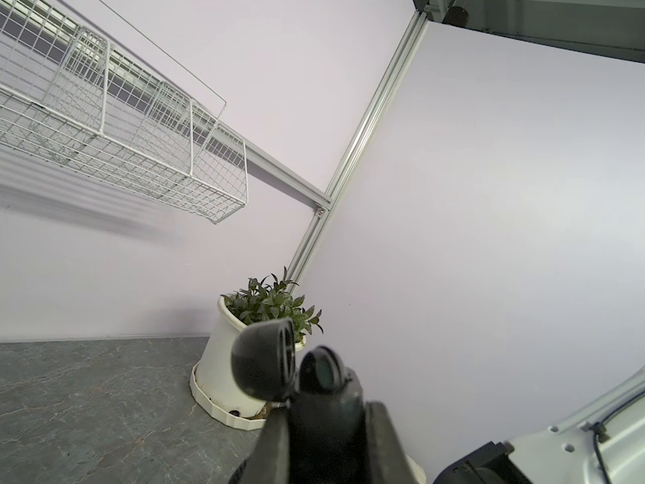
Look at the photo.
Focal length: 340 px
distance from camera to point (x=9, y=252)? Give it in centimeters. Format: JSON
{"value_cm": 45.1}

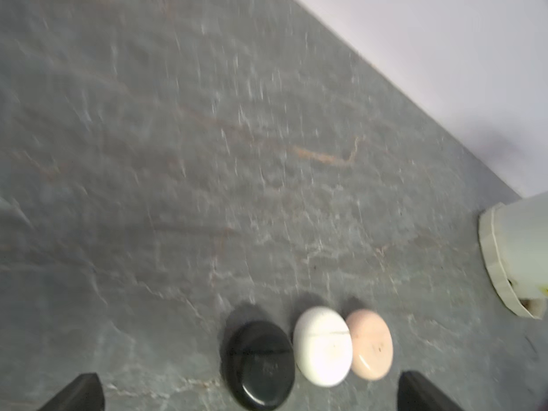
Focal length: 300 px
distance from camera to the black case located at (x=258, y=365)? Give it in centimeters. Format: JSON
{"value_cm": 17.2}

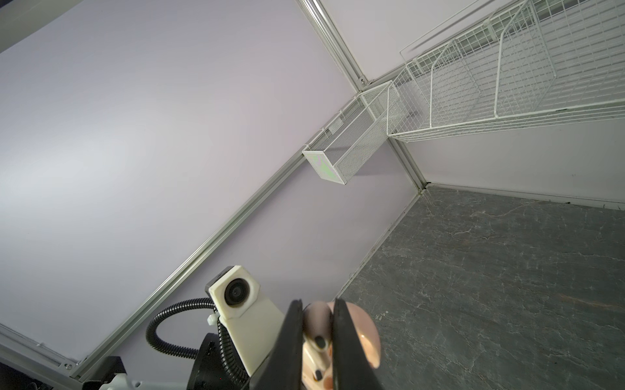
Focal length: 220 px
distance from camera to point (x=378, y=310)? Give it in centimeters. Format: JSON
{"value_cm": 56.2}

